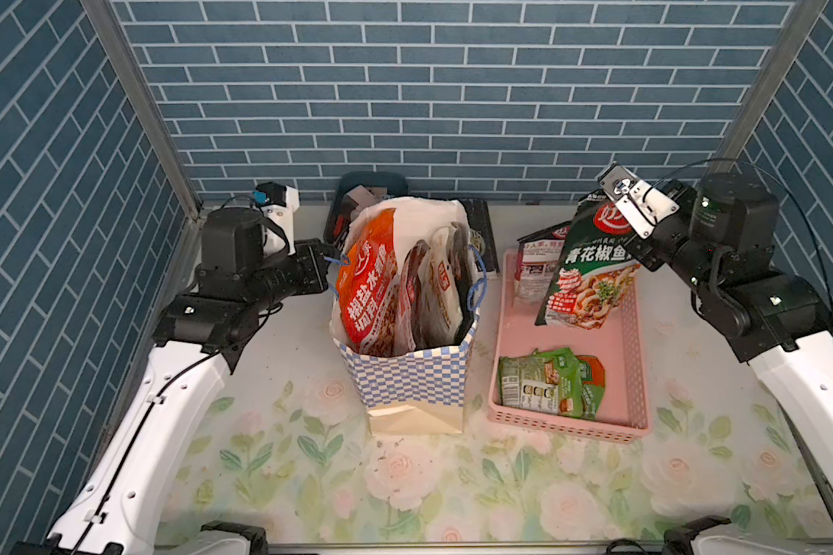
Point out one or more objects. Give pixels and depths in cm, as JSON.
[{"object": "green small sachet", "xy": [563, 381], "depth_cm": 90.6}]
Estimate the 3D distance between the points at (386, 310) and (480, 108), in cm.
46.3
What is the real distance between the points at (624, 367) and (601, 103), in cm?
52.1
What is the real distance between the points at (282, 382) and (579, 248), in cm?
56.5
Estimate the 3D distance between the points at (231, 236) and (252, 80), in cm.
59.6
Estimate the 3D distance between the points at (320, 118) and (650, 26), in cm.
65.2
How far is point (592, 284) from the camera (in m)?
0.808
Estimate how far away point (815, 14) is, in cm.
90.4
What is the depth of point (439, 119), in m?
1.100
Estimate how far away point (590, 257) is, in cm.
78.1
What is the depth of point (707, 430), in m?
0.903
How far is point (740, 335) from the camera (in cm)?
48.4
